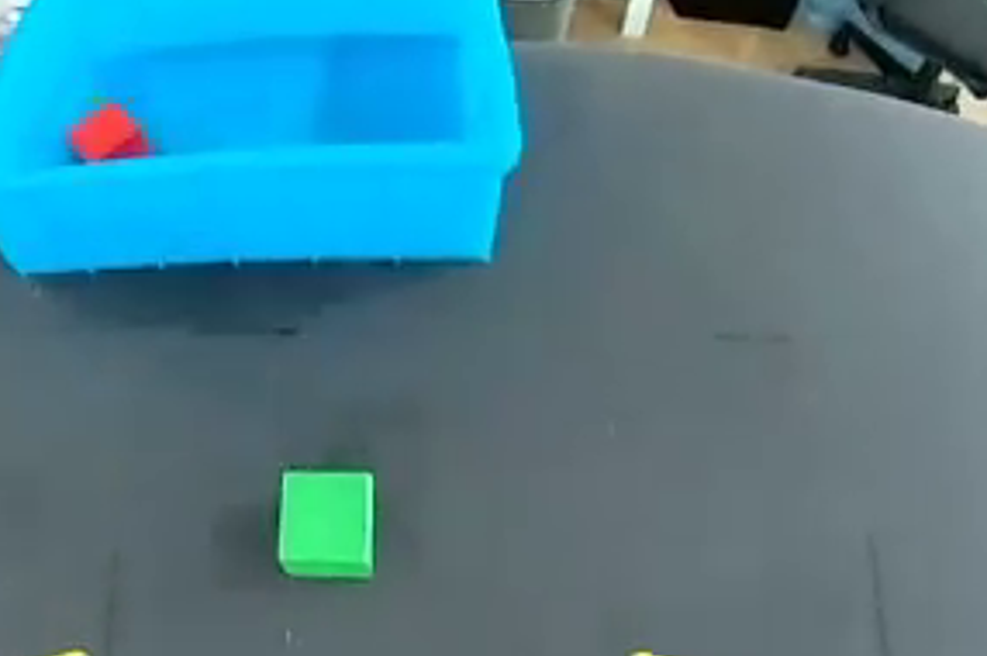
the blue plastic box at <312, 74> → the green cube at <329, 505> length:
23.4 cm
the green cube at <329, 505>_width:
2.8 cm
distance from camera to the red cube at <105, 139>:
29.7 cm
